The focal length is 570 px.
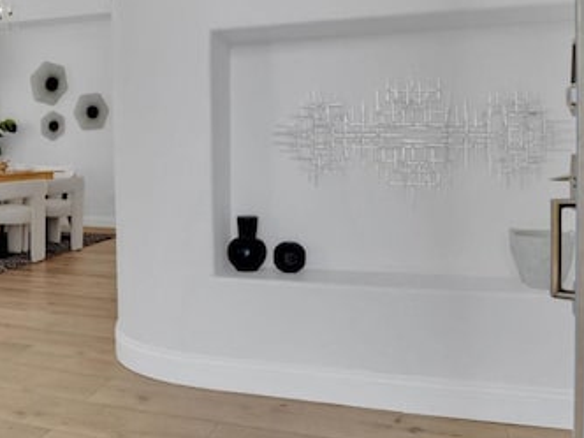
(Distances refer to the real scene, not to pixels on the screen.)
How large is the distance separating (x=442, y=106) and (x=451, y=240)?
550 mm

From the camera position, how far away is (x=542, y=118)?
7.74ft

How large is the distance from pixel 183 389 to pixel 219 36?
4.73 feet

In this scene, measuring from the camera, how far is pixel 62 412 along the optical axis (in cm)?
206

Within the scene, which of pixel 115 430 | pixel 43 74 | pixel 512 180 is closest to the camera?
pixel 115 430

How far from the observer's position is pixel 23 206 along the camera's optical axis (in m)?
4.72

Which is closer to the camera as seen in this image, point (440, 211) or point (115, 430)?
point (115, 430)

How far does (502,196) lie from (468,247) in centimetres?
25

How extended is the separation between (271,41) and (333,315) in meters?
1.18

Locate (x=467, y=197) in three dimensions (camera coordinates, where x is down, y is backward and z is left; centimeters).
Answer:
(-9, -243, -70)

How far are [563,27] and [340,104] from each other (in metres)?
0.90

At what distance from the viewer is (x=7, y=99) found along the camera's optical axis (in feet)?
24.3

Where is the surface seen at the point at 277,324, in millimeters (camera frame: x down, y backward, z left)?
(410, -2292, 69)

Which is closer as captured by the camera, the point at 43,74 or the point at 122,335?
the point at 122,335

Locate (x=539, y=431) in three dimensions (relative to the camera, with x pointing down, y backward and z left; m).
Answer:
(0.71, -2.12, -0.82)

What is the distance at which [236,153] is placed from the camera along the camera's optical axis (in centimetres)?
252

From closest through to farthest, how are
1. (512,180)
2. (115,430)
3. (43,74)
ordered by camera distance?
(115,430), (512,180), (43,74)

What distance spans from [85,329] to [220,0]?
1.86m

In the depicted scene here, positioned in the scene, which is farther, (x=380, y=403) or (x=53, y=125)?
(x=53, y=125)

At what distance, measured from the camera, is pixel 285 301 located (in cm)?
227

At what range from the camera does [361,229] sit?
2514 mm

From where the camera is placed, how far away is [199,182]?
2274 millimetres

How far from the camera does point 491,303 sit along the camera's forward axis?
2.15m
